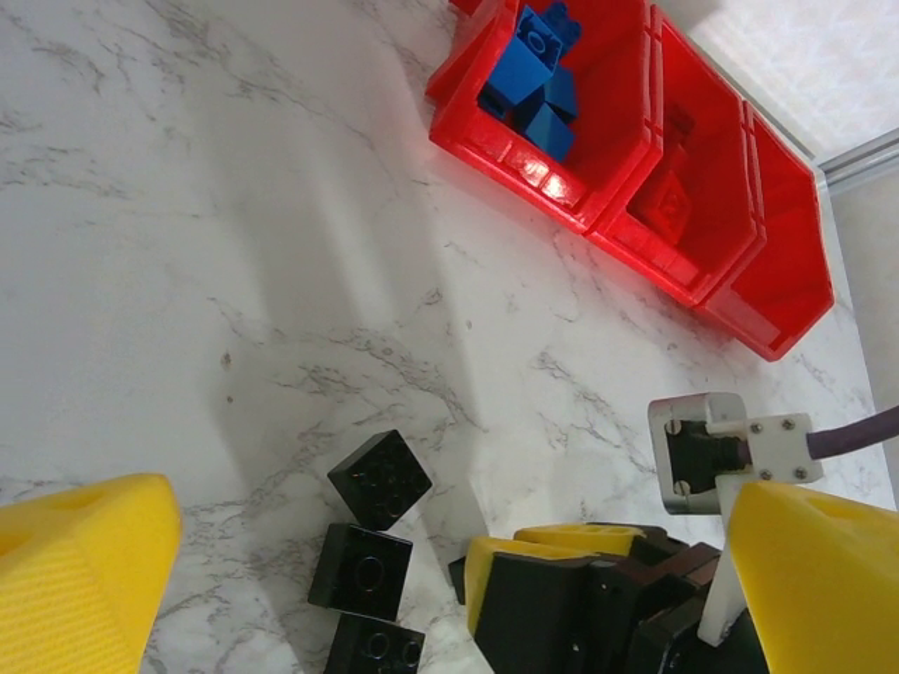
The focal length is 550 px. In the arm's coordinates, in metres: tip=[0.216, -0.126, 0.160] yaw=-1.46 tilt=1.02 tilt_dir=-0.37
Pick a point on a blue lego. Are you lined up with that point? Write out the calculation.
Blue lego: at (548, 132)
Going straight down, the gripper lands at: (215, 515)
Error right in the image ≈ 0.158 m
Error up in the image ≈ 0.236 m
Image right, in the arm's axes = (cos(yaw), sin(yaw)) = (cos(-1.46), sin(-1.46)) = (0.111, -0.994)
Image up, in the arm's axes = (-sin(yaw), cos(yaw)) = (0.994, 0.111)
Move = error right × image right + error up × image up = 0.158 × (0.111, -0.994) + 0.236 × (0.994, 0.111) = (0.252, -0.131) m
Goal = tip + move = (0.216, -0.126) + (0.252, -0.131) = (0.468, -0.257) m
Length of the move = √(0.252² + (-0.131)²) = 0.284 m
Lined up (within 0.02 m)? 0.284 ≥ 0.02, so no
